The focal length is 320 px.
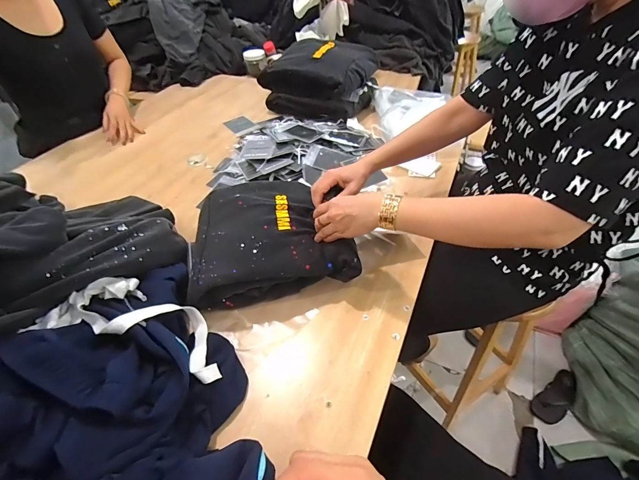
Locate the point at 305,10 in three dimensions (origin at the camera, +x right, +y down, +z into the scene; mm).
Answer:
(-55, -931, 1313)

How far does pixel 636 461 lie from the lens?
38.97 inches

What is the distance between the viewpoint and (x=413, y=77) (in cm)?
138.8

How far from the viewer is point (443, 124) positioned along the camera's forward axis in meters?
0.655

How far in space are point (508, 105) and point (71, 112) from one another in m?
1.252

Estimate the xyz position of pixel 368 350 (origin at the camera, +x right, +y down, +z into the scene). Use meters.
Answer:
(0.079, 0.178, 0.522)

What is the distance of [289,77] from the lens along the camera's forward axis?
1.003 m

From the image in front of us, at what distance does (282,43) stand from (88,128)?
96.8 cm

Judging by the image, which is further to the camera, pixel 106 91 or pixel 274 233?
pixel 106 91

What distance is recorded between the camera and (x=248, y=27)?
65.77 inches

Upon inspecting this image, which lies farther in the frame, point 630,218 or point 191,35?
point 191,35

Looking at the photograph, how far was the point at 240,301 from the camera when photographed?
0.573 meters

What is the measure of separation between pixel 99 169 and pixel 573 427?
5.620 feet

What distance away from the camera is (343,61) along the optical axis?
971 mm

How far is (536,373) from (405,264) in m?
1.013

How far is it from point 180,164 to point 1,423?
0.746 m

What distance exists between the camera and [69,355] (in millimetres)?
398

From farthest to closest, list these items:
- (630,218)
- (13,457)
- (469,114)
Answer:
(469,114)
(630,218)
(13,457)

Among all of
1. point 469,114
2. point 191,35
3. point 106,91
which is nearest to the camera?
point 469,114

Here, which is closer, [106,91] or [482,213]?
[482,213]

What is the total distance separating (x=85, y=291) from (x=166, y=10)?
1362mm

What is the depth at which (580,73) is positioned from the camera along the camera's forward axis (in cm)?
44.3

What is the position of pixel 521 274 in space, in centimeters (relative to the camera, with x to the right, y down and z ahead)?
(36.2, 6.1, 58.0)
